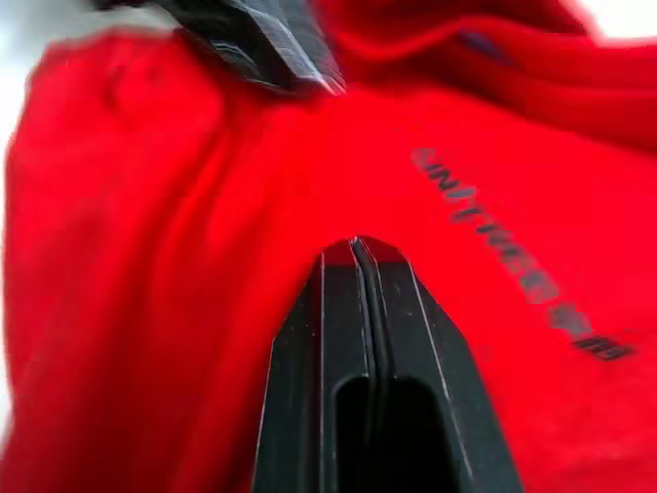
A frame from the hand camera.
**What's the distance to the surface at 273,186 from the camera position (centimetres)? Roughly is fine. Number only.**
11

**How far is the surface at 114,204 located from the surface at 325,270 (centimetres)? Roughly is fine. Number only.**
6

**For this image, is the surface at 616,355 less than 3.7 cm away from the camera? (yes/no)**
no

